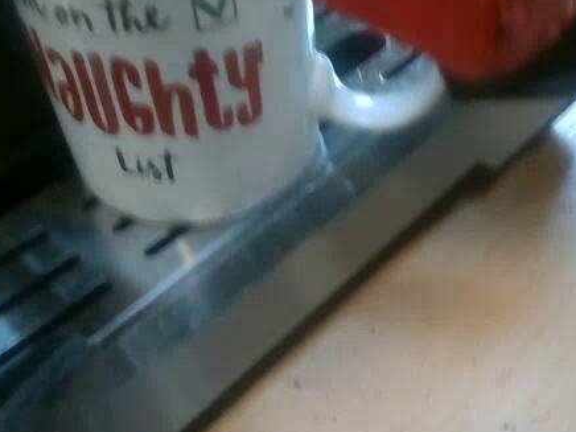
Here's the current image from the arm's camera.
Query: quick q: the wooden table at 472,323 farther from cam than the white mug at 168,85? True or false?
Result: true
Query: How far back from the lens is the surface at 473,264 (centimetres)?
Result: roughly 29.6 centimeters
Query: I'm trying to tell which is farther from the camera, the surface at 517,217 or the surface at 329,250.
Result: the surface at 517,217
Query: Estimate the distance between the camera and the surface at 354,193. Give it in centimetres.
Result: roughly 25.9 centimeters
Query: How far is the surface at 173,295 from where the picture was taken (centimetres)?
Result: roughly 23.0 centimeters
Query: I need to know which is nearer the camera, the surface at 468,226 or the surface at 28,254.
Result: the surface at 28,254
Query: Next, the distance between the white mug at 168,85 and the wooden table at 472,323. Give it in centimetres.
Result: roughly 13.8 centimeters
